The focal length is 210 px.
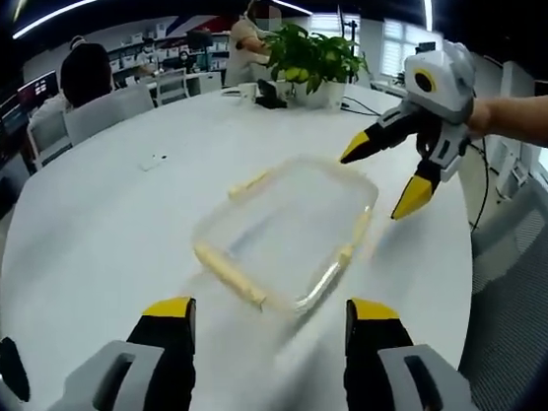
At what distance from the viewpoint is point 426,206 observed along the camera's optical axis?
0.29 metres

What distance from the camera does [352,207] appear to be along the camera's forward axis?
11.32 inches

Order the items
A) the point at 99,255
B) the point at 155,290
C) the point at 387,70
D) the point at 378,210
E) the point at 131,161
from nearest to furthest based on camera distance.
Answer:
1. the point at 155,290
2. the point at 99,255
3. the point at 378,210
4. the point at 131,161
5. the point at 387,70

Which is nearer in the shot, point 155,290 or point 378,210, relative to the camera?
point 155,290

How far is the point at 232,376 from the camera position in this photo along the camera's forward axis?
0.407ft

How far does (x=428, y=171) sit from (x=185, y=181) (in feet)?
1.11

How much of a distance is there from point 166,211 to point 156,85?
3.00 meters

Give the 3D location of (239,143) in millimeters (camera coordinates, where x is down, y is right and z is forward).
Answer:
(-135, -74, 438)

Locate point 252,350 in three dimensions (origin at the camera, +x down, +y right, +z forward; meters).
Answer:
(0.122, -0.017, 0.144)

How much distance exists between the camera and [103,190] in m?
0.31

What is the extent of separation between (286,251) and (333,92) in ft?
2.11

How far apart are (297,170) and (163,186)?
0.23 m

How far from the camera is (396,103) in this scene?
3.427 ft

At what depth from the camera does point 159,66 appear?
355.5cm

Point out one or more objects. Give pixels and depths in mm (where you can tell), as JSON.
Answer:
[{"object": "clear plastic food container", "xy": [290, 232]}, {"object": "leafy green potted plant", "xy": [314, 59], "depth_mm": 568}, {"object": "round white table", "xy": [107, 227], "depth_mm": 239}]

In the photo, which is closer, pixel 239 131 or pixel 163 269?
pixel 163 269

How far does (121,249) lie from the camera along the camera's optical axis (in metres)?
0.21

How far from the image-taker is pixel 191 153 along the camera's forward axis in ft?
1.33
